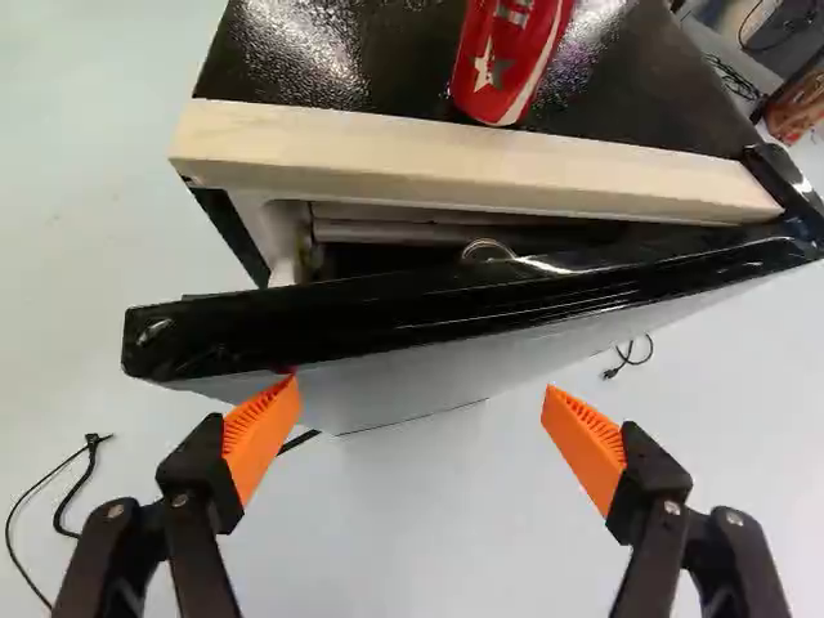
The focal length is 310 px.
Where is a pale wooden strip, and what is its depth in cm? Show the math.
Position in the image: (462, 157)
Endpoints: (473, 210), (479, 126)
Size in pixels = √((479 - 473)² + (210 - 126)²) = 84 px
Physical size ≈ 5.9 cm
Depth = focal length × physical size / size in pixels = 310 × 5.9 / 84 = 21.8 cm
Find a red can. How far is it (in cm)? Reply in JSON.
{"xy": [509, 58], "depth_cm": 17.8}
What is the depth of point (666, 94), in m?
0.284
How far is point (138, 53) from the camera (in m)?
1.239
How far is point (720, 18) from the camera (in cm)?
208.0
